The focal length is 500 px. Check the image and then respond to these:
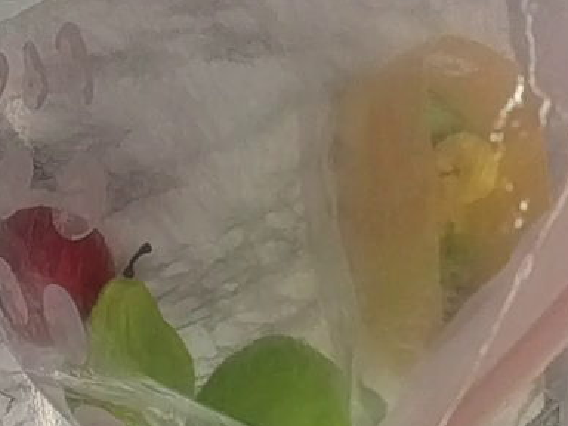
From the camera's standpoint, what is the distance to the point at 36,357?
0.268 m

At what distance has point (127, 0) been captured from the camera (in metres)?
0.335

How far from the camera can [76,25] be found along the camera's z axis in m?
0.315

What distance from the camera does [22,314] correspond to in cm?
25.5

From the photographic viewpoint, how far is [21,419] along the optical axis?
0.277 m

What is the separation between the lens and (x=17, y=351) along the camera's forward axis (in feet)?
0.901

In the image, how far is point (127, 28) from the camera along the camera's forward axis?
0.328 metres

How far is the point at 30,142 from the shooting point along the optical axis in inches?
11.21
